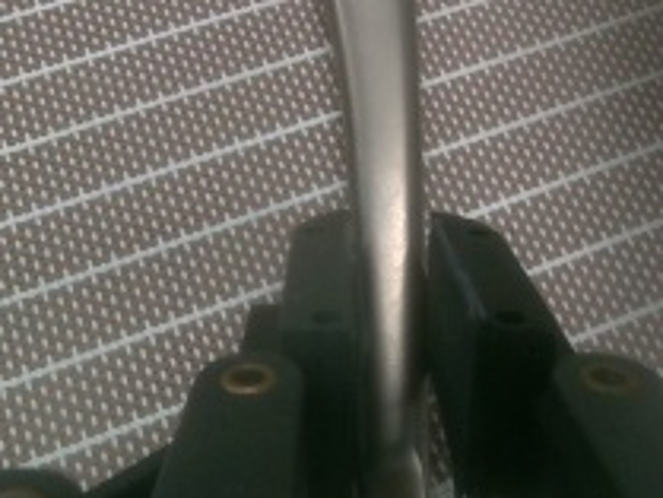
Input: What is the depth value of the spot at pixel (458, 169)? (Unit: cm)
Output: around 11.6 centimetres
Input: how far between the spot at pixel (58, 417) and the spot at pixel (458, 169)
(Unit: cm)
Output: around 7.5 centimetres
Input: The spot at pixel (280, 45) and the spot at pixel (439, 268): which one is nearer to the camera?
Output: the spot at pixel (439, 268)
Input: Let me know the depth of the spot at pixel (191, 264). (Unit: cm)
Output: around 11.3 centimetres
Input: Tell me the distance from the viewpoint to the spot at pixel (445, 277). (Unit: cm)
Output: around 8.6 centimetres
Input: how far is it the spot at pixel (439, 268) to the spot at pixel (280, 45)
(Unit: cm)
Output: around 5.7 centimetres
